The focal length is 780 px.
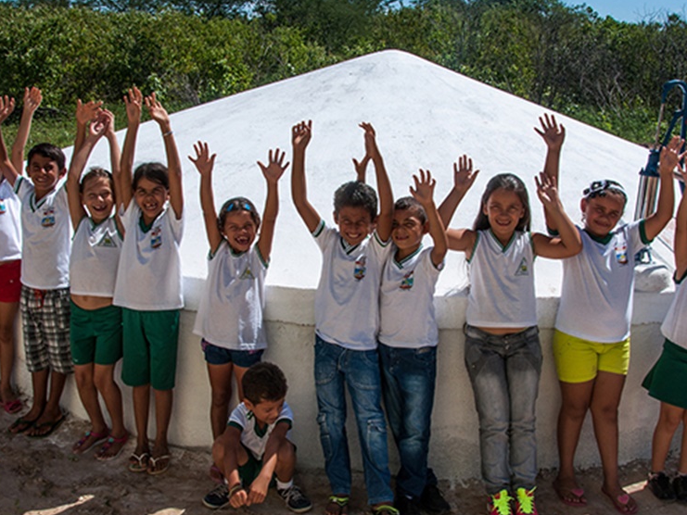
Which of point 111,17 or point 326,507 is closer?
point 326,507

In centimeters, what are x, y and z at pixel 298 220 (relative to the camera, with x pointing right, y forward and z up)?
(-22, 395, 18)

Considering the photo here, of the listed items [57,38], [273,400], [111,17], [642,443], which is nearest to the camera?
[273,400]

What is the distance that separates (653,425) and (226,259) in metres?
2.22

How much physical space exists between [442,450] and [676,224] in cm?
144

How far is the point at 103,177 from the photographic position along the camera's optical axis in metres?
3.66

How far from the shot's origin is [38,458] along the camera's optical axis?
382cm

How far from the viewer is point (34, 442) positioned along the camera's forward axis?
3970 mm

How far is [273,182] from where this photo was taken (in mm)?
3275

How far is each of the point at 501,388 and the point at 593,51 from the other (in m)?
17.7

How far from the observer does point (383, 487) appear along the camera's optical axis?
3.31m

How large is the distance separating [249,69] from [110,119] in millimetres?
15787

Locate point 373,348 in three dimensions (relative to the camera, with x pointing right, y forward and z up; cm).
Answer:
(12, 328, -38)

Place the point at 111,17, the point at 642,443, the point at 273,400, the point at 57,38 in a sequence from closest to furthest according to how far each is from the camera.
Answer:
the point at 273,400
the point at 642,443
the point at 57,38
the point at 111,17

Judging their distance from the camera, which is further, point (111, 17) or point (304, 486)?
point (111, 17)

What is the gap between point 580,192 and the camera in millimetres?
4175

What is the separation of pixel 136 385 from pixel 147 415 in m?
0.18

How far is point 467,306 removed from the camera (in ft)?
11.1

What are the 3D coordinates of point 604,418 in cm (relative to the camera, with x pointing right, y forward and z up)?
(115, 344, -71)

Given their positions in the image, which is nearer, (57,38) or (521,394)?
(521,394)

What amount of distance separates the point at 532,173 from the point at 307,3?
2804cm

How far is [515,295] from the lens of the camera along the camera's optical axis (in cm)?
326

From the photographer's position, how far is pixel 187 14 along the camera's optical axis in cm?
3010
